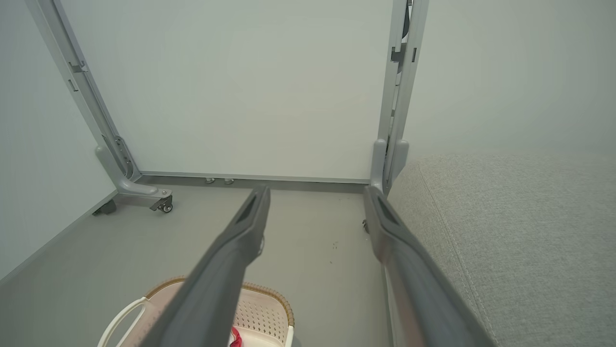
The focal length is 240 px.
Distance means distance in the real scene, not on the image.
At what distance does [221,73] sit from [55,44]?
1.549ft

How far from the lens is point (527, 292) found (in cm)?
22.0

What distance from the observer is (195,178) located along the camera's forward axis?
1065mm

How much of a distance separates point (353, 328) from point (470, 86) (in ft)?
2.258

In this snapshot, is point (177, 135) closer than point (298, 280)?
No

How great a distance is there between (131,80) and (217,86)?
303mm

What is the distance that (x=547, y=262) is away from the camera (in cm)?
23.4

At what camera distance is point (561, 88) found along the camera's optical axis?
606 millimetres

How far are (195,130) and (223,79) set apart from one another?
0.733ft

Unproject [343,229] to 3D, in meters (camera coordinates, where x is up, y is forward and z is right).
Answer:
(-0.181, 0.761, 0.116)

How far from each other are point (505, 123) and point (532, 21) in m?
0.262

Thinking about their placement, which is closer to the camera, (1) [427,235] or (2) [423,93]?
(1) [427,235]

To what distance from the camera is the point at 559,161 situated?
0.378 metres

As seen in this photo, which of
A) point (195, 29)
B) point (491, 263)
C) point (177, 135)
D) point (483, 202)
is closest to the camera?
point (491, 263)

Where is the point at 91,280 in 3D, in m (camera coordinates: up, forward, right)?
(-0.308, 0.650, -0.616)

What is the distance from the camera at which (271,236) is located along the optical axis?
74.9cm

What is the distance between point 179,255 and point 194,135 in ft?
1.342

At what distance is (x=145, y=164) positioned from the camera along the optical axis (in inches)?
37.62

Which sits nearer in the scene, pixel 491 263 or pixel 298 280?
pixel 491 263

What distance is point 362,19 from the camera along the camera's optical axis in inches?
23.55

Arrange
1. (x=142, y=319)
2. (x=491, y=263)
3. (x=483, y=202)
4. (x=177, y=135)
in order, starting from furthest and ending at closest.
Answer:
(x=177, y=135) → (x=142, y=319) → (x=483, y=202) → (x=491, y=263)

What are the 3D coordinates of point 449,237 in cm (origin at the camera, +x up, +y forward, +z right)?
(-8.5, 30.6, 18.6)

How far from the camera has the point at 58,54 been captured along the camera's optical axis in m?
0.643
